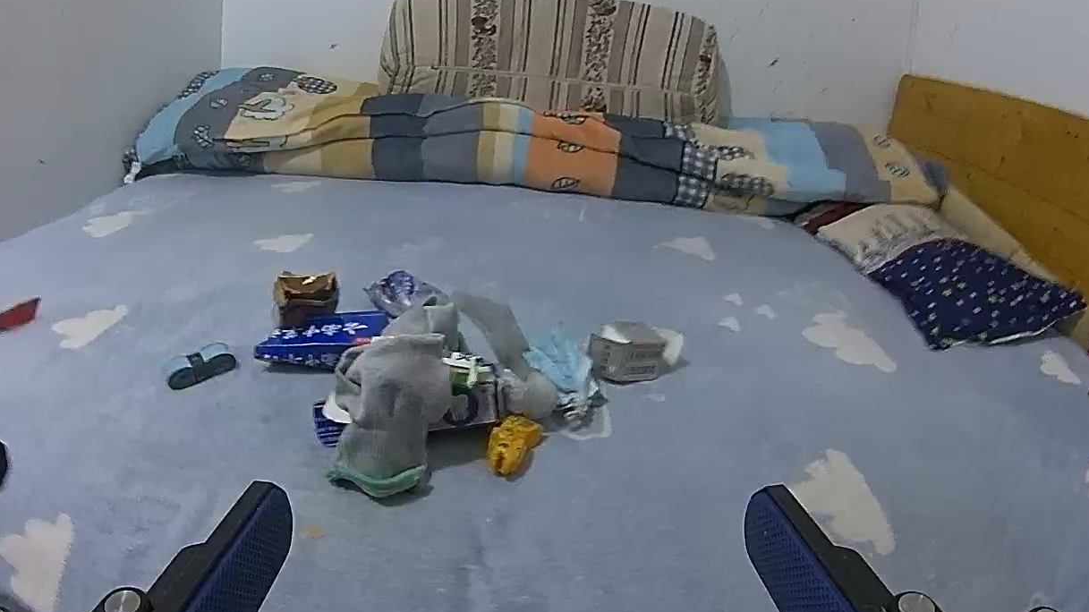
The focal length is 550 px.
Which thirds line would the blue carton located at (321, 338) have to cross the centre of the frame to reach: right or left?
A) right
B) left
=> A
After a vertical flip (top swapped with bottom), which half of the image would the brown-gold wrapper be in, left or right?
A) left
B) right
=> A
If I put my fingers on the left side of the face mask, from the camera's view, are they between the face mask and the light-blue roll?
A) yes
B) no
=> A
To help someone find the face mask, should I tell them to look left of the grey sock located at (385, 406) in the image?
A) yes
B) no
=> B
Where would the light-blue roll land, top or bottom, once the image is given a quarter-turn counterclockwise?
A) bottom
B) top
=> A
